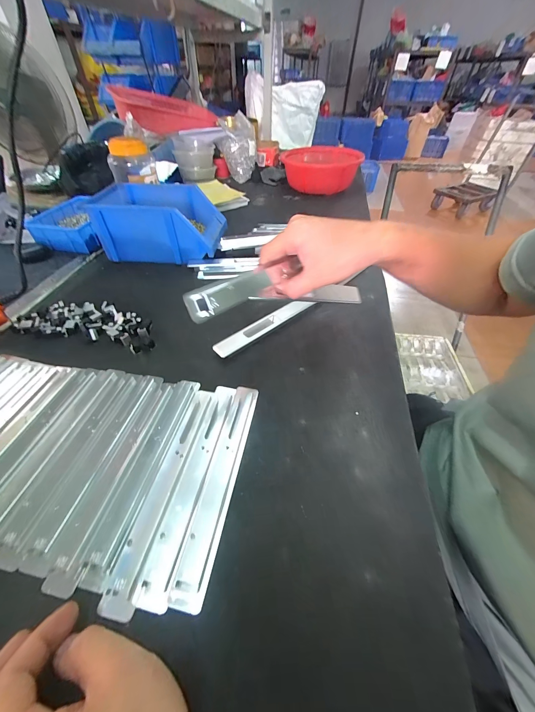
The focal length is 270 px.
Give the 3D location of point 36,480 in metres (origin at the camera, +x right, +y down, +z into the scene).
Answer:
(-0.221, 0.119, 0.258)

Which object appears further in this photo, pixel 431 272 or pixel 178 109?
pixel 178 109

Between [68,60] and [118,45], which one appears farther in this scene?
[68,60]

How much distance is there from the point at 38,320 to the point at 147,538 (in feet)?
1.258

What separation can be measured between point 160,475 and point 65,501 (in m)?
0.084

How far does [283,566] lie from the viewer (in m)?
0.231

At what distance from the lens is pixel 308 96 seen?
1.156 metres

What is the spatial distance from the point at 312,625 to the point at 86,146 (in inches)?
45.40

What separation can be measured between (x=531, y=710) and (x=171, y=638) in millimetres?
343

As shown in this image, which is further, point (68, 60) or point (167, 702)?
point (68, 60)

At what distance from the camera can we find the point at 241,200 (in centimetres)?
79.5

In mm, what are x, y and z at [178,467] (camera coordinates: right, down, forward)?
(-89, 111, 267)

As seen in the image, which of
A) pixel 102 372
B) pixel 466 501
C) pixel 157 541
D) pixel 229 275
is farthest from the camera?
pixel 229 275

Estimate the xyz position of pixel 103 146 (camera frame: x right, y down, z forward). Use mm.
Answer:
(-493, -630, 808)

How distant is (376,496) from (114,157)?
0.822 metres

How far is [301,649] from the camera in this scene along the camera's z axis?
0.638ft

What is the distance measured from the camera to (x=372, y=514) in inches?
9.94

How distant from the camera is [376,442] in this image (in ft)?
0.968

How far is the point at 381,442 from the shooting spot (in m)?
0.294

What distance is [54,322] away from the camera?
1.375 ft

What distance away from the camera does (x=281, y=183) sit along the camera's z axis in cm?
94.6

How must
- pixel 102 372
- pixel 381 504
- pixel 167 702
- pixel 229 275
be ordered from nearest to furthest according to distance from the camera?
pixel 167 702
pixel 381 504
pixel 102 372
pixel 229 275

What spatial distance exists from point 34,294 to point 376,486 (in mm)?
628
